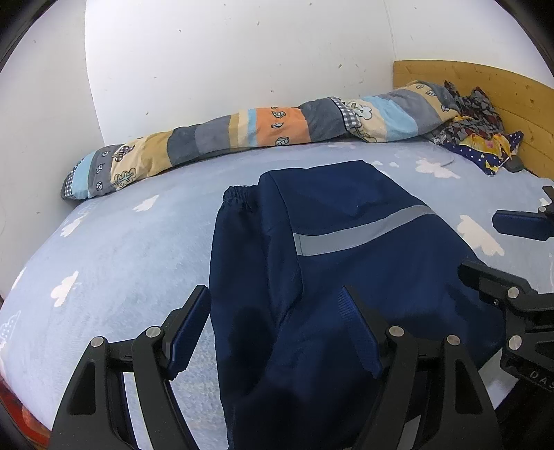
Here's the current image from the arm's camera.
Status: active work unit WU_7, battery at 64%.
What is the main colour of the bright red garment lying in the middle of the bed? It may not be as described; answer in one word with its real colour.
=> Navy
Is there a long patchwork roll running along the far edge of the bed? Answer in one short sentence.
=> Yes, a long patchwork roll lies along the far edge of the bed.
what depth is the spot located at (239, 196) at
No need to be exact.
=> 275 mm
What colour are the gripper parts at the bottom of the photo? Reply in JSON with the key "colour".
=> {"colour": "black"}
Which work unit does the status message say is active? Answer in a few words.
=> Work unit WU_7
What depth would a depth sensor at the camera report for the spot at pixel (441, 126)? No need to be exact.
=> 571 mm
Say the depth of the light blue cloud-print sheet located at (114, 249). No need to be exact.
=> 328 mm
